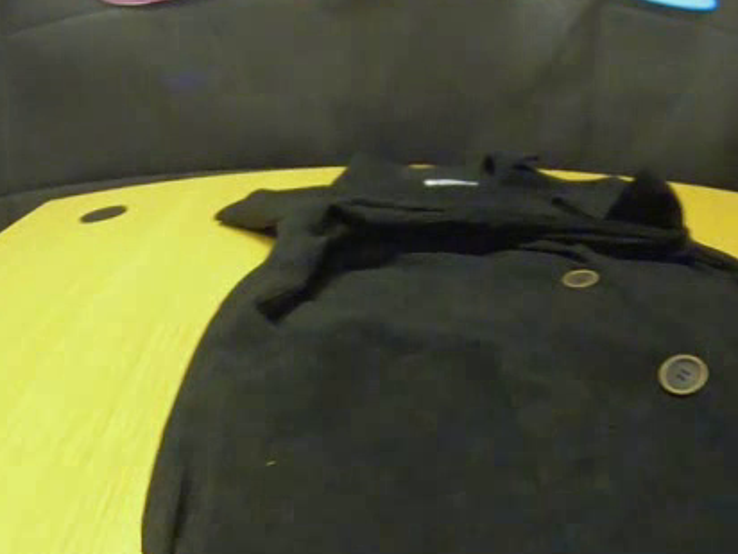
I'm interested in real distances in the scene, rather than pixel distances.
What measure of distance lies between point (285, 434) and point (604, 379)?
0.438ft

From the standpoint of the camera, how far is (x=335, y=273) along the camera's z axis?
1.072 ft

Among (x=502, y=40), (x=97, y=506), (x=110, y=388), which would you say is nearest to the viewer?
(x=97, y=506)

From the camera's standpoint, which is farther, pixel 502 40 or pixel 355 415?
pixel 502 40

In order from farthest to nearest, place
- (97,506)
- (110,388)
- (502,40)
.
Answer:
(502,40), (110,388), (97,506)

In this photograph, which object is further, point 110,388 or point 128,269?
point 128,269

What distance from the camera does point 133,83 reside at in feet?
2.56

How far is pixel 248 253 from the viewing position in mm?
399

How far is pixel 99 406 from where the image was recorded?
22.1 centimetres

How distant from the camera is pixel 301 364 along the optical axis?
0.23 meters

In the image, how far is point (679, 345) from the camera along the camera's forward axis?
0.24 metres

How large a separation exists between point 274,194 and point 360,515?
0.38 metres

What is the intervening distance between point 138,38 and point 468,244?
0.70 metres

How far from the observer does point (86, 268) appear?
1.296 feet

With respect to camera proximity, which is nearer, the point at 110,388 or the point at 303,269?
the point at 110,388

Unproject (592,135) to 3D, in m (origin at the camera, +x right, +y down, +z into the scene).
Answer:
(0.312, -0.249, 0.757)

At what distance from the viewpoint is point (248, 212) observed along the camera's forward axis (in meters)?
0.45

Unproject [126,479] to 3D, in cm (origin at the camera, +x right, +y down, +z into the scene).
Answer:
(-8.8, 7.8, 17.7)

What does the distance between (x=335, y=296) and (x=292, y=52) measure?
61.0cm

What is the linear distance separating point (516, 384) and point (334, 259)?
154 millimetres

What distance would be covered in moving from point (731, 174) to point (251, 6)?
2.423 ft

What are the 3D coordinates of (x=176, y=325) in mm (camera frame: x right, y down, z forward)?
(-103, 26, 293)

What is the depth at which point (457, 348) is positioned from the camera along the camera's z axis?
24.6 centimetres
